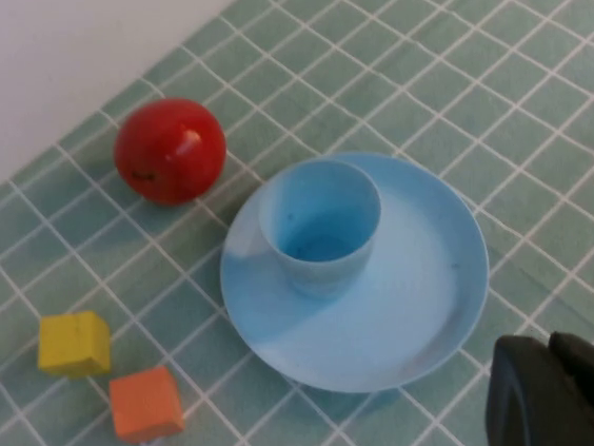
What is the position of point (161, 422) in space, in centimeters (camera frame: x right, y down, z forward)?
(-8.3, 12.2, 39.6)

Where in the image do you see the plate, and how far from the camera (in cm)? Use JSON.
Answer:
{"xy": [416, 288], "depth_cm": 45.7}

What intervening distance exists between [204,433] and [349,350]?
10.9cm

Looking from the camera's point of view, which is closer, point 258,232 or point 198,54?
point 258,232

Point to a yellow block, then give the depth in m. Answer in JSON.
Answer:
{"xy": [75, 343], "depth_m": 0.419}

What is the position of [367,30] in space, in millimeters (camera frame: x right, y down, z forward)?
(63, -174, 580)

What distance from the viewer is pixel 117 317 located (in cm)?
46.4

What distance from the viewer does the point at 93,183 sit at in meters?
0.522

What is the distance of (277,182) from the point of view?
428 mm

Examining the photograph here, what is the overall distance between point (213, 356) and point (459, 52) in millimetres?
333

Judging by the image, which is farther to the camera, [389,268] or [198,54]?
[198,54]

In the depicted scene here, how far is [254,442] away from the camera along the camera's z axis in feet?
1.361

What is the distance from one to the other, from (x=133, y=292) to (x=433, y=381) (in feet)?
0.728

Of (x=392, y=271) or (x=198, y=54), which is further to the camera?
(x=198, y=54)

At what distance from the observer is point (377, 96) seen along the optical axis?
0.542 metres

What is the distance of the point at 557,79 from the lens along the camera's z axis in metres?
0.536

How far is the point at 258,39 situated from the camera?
1.917 ft

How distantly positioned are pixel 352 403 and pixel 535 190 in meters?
0.213

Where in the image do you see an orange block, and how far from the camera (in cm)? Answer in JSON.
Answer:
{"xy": [145, 404], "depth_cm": 40.1}

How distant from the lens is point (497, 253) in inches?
18.30
